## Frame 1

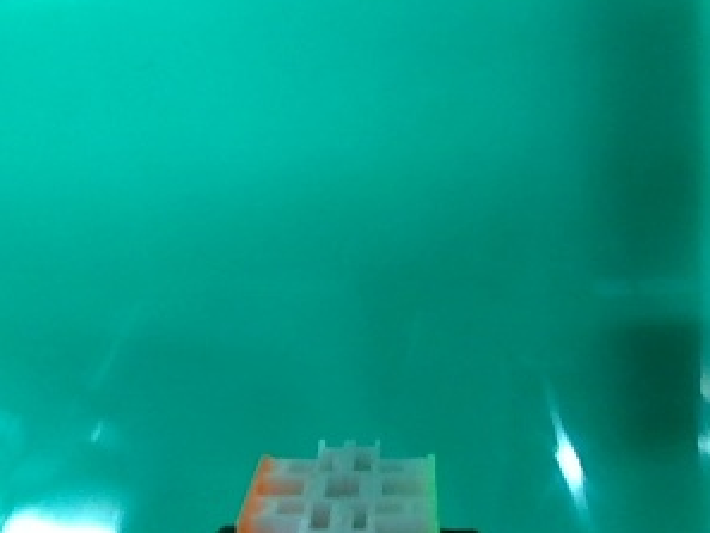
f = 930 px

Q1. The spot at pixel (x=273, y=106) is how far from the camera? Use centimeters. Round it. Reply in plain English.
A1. About 18 centimeters.

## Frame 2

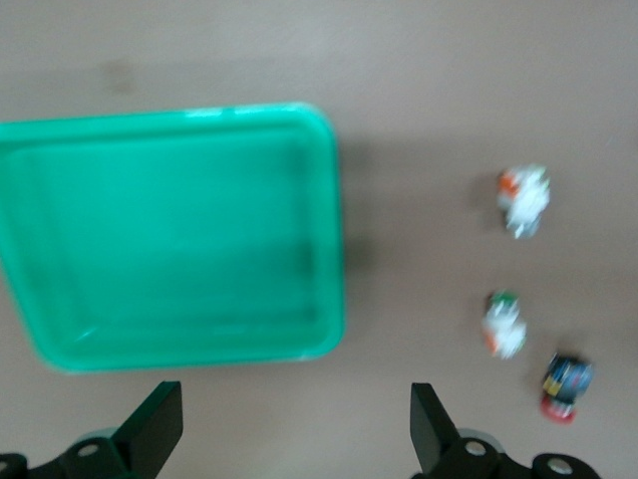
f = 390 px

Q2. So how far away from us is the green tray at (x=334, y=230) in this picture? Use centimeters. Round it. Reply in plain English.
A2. 38 centimeters or so.

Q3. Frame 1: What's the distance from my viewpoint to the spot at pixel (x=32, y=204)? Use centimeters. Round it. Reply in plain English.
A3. Around 20 centimeters.

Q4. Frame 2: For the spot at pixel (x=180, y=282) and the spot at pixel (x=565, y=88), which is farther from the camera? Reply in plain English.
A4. The spot at pixel (x=180, y=282) is farther.

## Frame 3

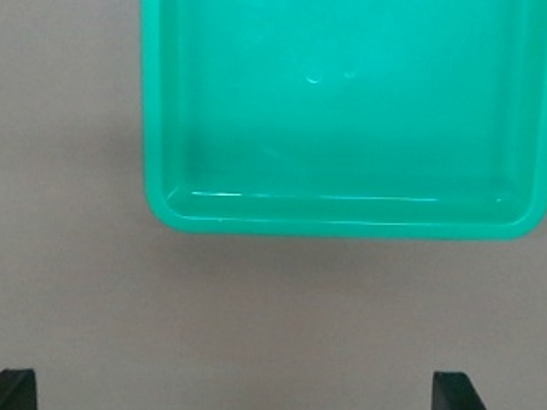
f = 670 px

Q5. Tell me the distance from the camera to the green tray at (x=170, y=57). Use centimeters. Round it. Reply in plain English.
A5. Approximately 54 centimeters.

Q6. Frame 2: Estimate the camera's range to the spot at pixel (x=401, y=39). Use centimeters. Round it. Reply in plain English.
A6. Somewhere near 34 centimeters.

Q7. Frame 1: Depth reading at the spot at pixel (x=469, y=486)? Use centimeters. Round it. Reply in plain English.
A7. It's 22 centimeters away.

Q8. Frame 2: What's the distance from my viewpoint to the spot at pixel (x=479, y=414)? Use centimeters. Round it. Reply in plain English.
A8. I'd say 51 centimeters.

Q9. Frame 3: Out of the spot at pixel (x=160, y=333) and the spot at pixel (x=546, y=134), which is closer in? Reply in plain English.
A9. Going with the spot at pixel (x=546, y=134).

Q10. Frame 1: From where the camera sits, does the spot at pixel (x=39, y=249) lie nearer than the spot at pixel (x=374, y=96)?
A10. Nope

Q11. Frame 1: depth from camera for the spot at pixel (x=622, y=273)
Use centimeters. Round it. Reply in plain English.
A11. Looks like 18 centimeters.

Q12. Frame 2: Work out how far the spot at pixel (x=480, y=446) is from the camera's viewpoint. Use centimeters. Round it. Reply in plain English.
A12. About 10 centimeters from the camera.

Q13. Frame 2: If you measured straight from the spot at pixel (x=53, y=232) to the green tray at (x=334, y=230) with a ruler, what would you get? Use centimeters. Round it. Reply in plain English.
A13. Looks like 29 centimeters.

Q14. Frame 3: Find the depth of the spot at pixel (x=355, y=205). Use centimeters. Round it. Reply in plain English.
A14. Looks like 58 centimeters.

